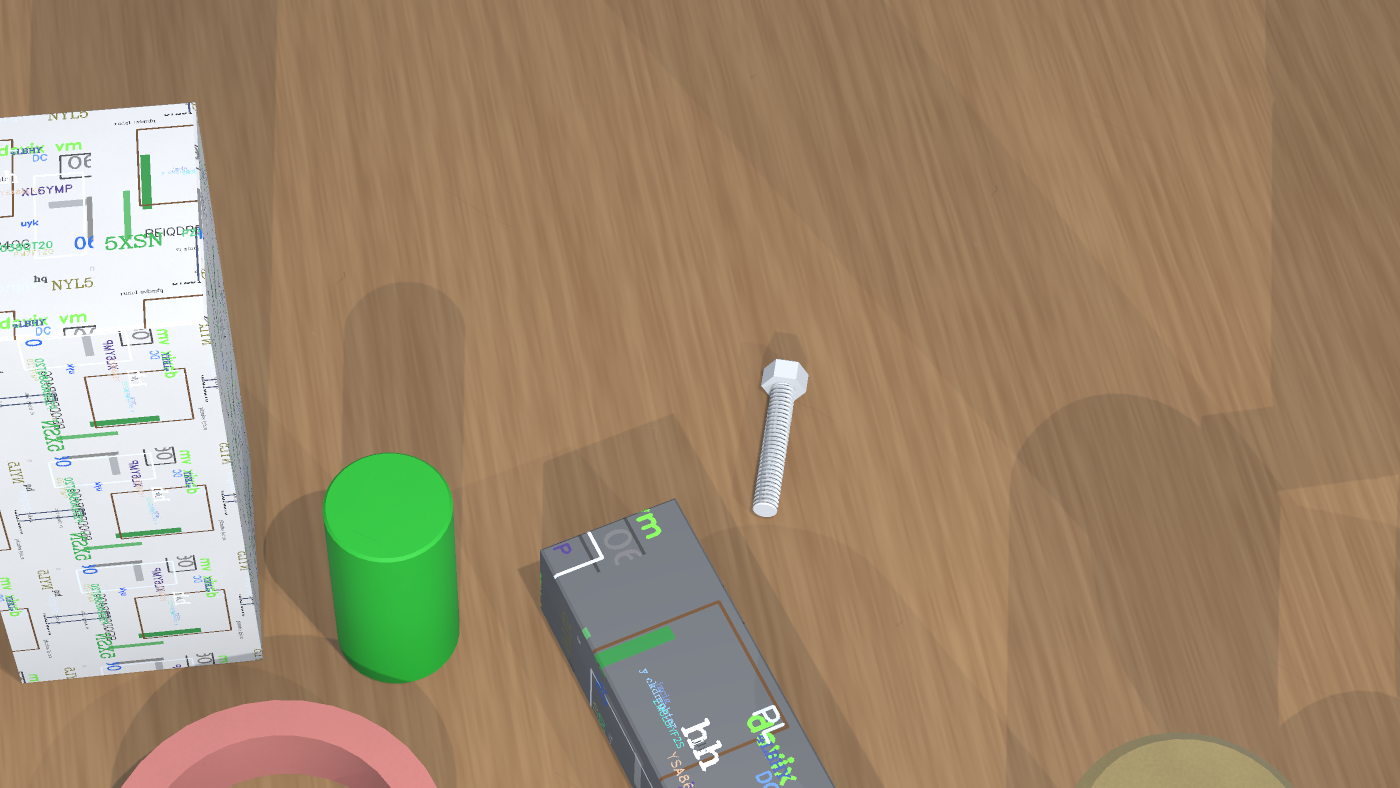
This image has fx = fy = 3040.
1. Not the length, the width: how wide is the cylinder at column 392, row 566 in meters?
About 0.036 m.
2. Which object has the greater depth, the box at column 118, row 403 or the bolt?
The farther one is the bolt.
